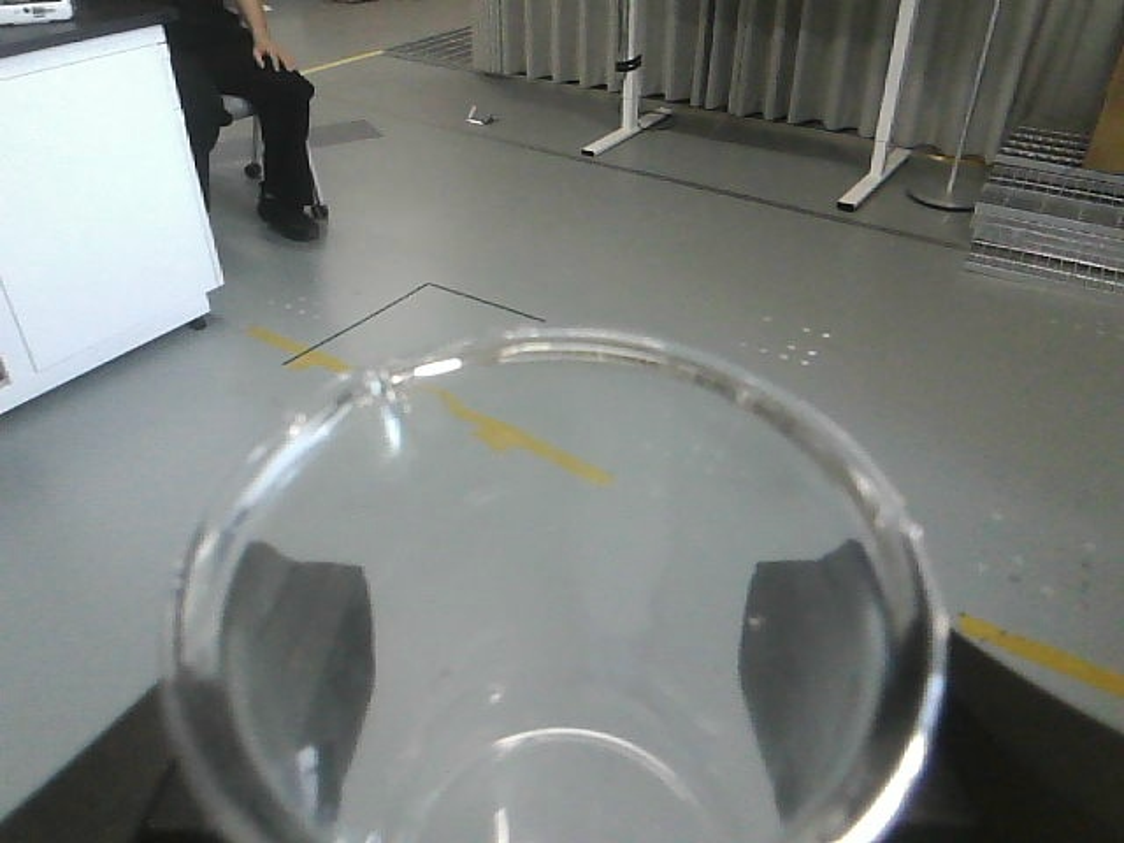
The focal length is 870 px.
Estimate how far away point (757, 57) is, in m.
3.66
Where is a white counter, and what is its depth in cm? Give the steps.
Pixel: (88, 209)
Edges: (47, 50), (115, 359)
Size in pixels = √((115 − 47)² + (359 − 50)²) = 316 px
Real size ≈ 71.3 cm
Distance = focal length × real size / size in pixels = 870 × 71.3 / 316 = 196.3 cm
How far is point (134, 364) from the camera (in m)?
2.20
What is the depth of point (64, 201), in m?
1.94
